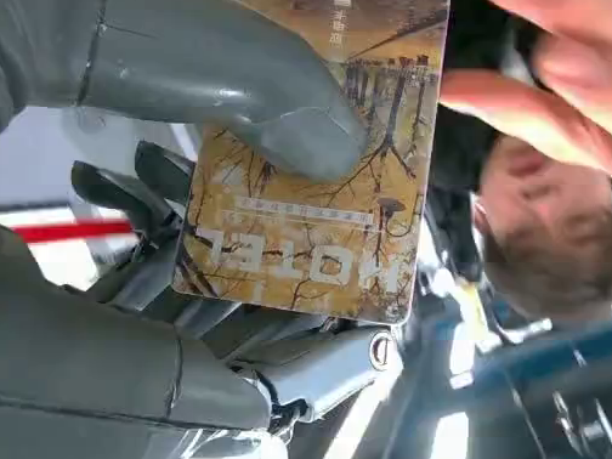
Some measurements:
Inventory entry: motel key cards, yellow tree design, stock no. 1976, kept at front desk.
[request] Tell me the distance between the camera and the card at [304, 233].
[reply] I'd say 12.2 centimetres.
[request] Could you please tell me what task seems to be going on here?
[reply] Handing over or gripping a card
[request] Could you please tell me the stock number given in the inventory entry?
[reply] 1976
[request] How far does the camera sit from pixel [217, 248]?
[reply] Maybe 12.5 centimetres.
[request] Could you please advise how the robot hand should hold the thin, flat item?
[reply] Pinch it gently by its faces or edges so that it doesn't bend or slip.
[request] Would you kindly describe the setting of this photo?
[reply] A brightly lit indoor space
